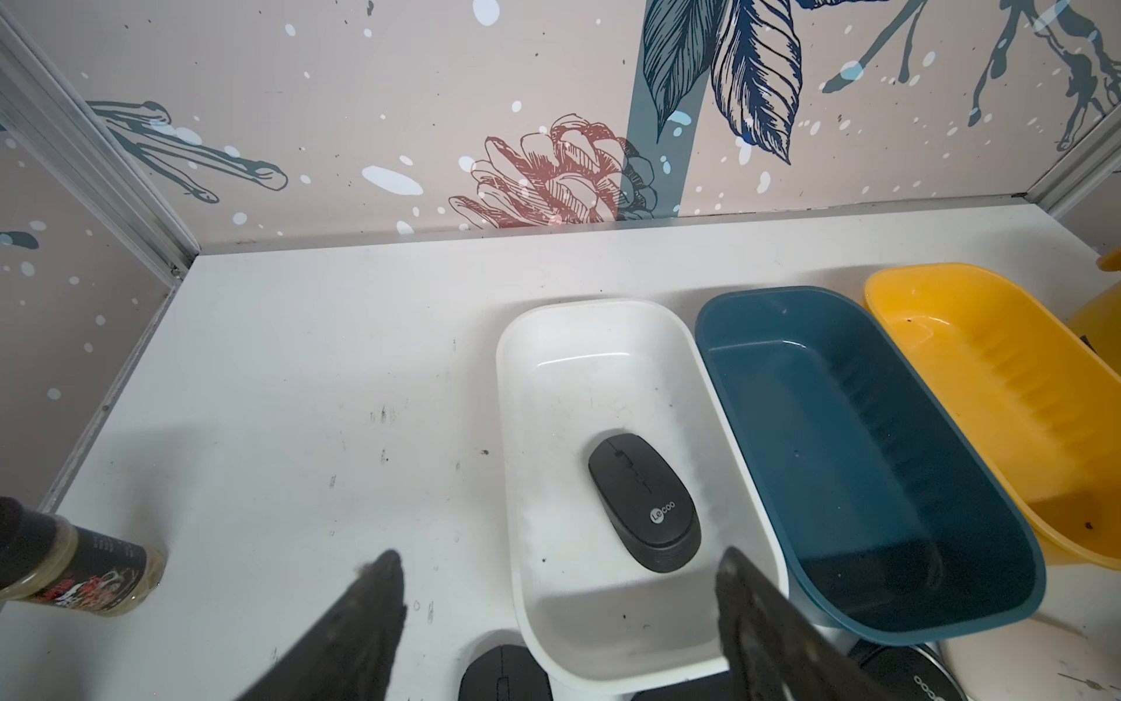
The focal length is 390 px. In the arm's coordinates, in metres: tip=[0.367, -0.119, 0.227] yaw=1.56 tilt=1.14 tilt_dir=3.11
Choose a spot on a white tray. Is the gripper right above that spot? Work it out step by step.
White tray: pixel (601, 368)
Where the gripper would land: (544, 634)
Gap right in the picture ≈ 0.051 m
Gap up in the picture ≈ 0.197 m
Picture right, in the arm's axes = (cos(yaw), sin(yaw)) = (cos(1.56), sin(1.56)) = (0.011, 1.000)
Picture up, in the arm's axes = (-sin(yaw), cos(yaw)) = (-1.000, 0.011)
Move = gap right × picture right + gap up × picture up = 0.051 × (0.011, 1.000) + 0.197 × (-1.000, 0.011) = (-0.196, 0.053) m
New position = tip + move = (0.367, -0.119) + (-0.196, 0.053) = (0.171, -0.066) m
Distance to move = √((-0.196)² + 0.053²) = 0.203 m
Lined up (within 0.02 m)? 0.203 ≥ 0.02, so no
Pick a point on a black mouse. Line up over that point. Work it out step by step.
Black mouse: pixel (648, 502)
Where the gripper would land: (544, 634)
Gap right in the picture ≈ 0.072 m
Gap up in the picture ≈ 0.071 m
Picture right, in the arm's axes = (cos(yaw), sin(yaw)) = (cos(1.56), sin(1.56)) = (0.011, 1.000)
Picture up, in the arm's axes = (-sin(yaw), cos(yaw)) = (-1.000, 0.011)
Move = gap right × picture right + gap up × picture up = 0.072 × (0.011, 1.000) + 0.071 × (-1.000, 0.011) = (-0.070, 0.073) m
New position = tip + move = (0.367, -0.119) + (-0.070, 0.073) = (0.297, -0.046) m
Distance to move = √((-0.070)² + 0.073²) = 0.101 m
Lined up already (within 0.02 m)? 0.101 ≥ 0.02, so no
